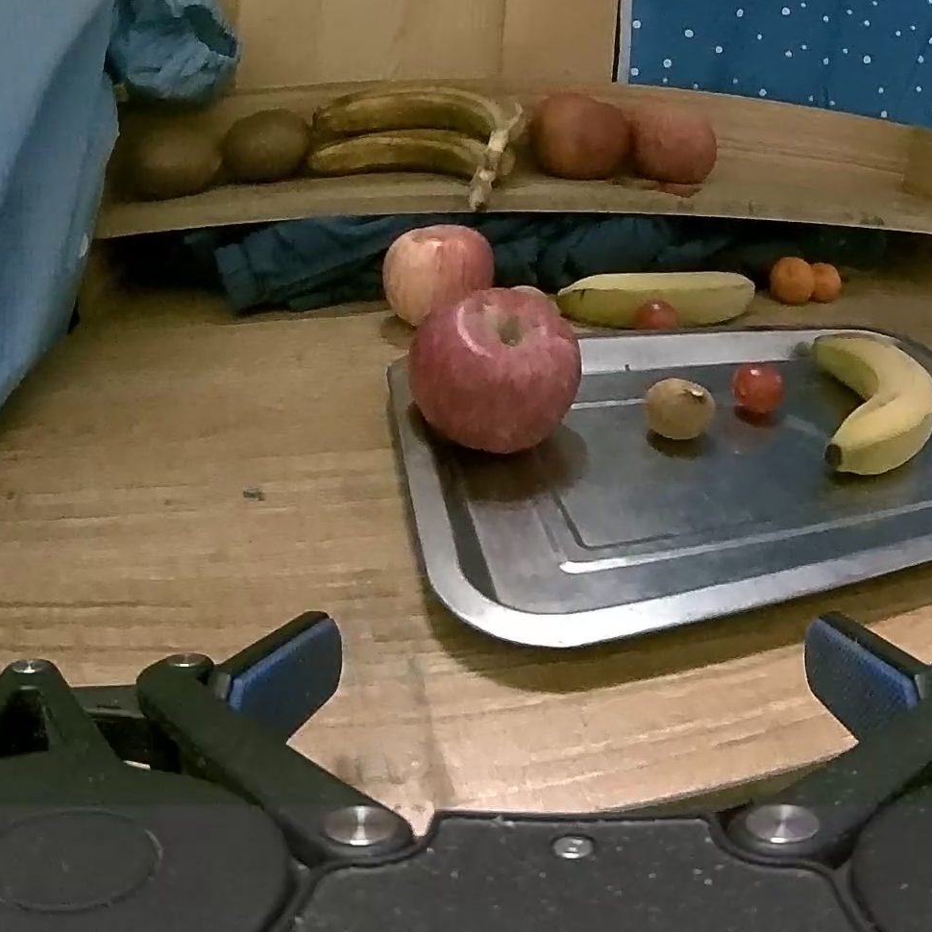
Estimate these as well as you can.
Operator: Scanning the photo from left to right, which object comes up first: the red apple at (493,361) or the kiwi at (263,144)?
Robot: The kiwi
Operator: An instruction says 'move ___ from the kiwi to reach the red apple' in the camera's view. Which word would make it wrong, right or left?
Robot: Left
